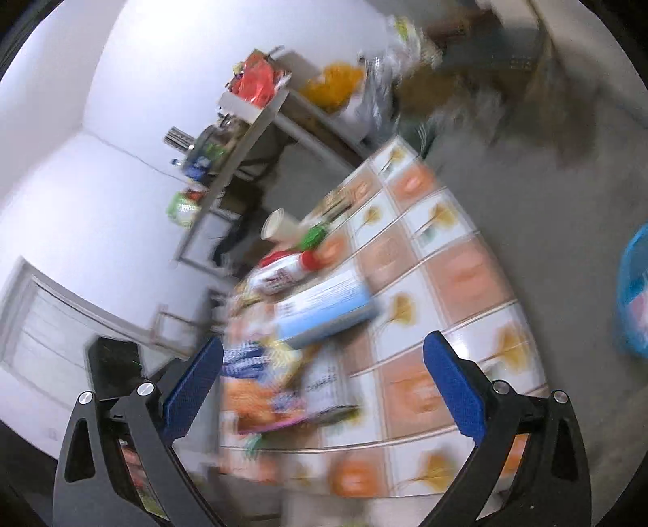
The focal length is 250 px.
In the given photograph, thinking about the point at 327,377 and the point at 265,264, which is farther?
the point at 265,264

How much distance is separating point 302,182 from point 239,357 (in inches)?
52.97

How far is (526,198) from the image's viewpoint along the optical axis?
60.6cm

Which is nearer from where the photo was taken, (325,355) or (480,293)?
(480,293)

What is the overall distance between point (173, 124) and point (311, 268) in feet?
7.95

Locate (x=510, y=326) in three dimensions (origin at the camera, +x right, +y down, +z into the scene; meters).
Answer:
(0.191, 0.059, 0.194)

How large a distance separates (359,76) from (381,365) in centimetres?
180.8

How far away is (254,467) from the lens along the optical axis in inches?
14.20

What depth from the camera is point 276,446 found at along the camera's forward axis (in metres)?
0.35

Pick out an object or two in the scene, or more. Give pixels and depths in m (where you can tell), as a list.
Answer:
- box (324, 310): 0.334 m
- cluttered shelf (246, 121)

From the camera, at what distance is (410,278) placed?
12.11 inches

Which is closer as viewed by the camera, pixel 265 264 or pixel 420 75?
pixel 265 264

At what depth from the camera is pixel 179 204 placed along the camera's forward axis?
1310 mm

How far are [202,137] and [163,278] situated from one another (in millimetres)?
1300

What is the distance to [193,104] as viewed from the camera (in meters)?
1.72

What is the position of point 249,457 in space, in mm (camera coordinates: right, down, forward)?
(-145, 385, 384)

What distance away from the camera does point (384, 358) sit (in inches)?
11.12

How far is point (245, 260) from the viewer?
1.62 meters
